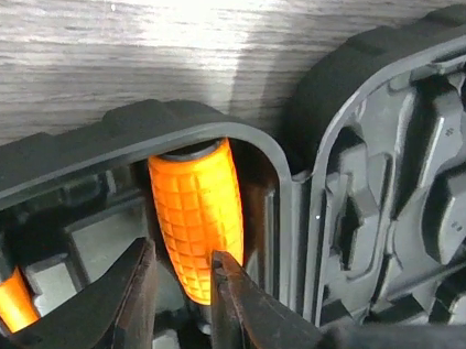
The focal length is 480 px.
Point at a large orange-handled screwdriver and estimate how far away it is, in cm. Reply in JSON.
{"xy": [195, 185], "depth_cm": 13.5}
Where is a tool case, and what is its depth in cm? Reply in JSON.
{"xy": [402, 183], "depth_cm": 20.6}
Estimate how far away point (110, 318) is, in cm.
8.6
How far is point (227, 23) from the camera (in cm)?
14.3
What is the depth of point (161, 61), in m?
0.141
